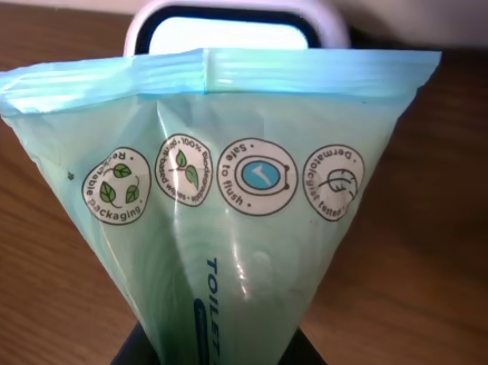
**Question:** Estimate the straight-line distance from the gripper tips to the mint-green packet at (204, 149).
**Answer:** 5.0 centimetres.

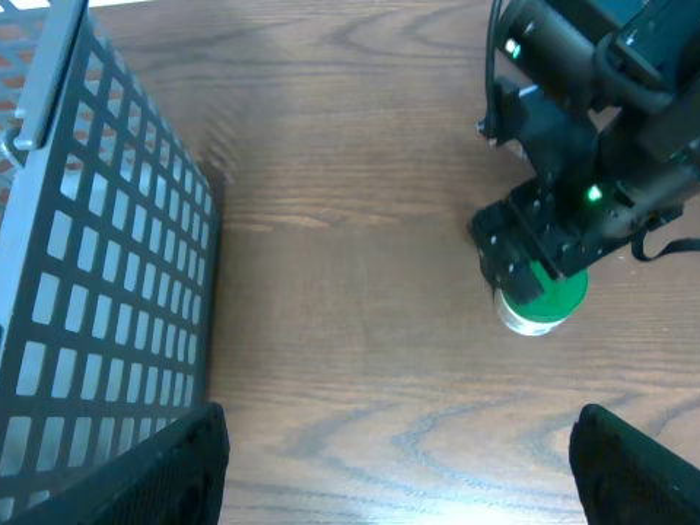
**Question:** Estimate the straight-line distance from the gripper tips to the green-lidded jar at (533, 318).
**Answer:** 30.3 centimetres.

